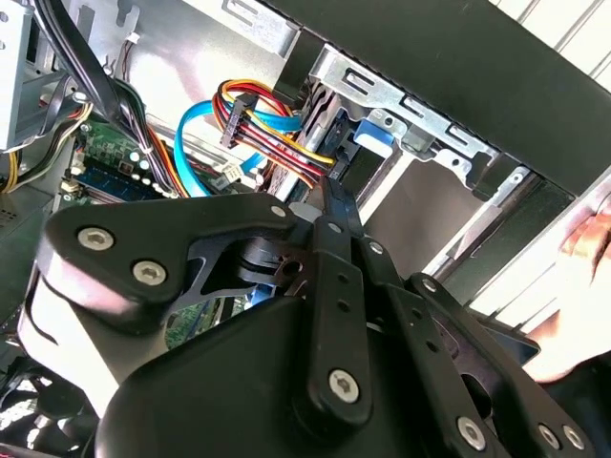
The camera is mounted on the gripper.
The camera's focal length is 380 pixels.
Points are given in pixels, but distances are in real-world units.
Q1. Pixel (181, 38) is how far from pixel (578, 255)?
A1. Around 40.0 cm, point to point.

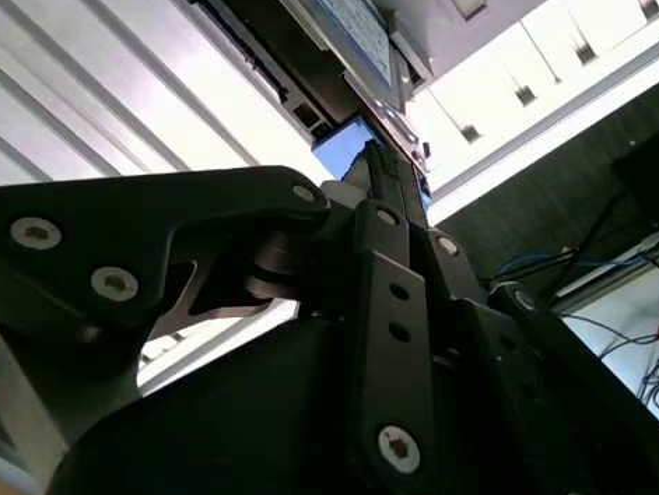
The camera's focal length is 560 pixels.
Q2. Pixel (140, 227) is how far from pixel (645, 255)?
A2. Around 120.8 cm, point to point.

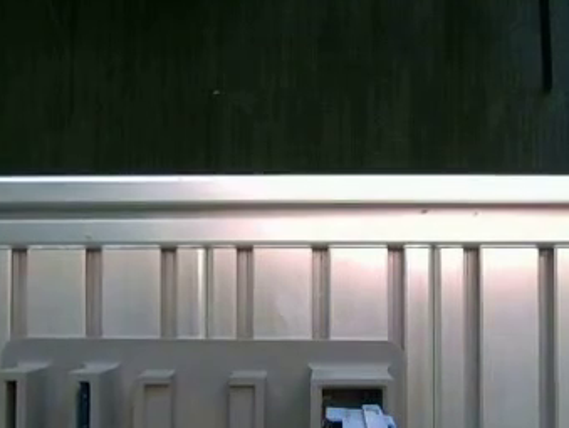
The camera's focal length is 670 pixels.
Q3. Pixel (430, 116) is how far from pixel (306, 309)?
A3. Around 89.1 cm, point to point.

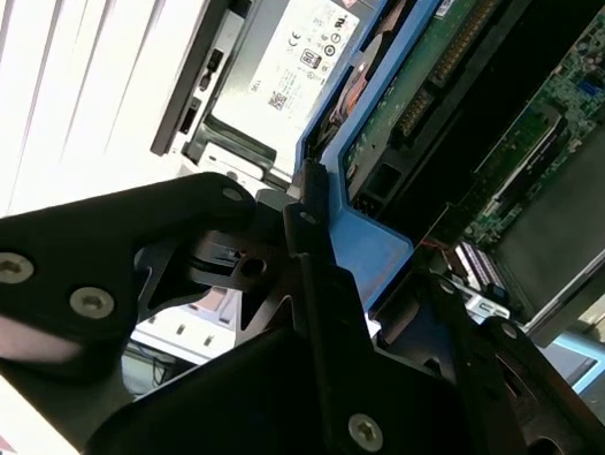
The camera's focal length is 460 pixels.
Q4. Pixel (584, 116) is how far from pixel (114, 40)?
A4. Around 46.4 cm, point to point.

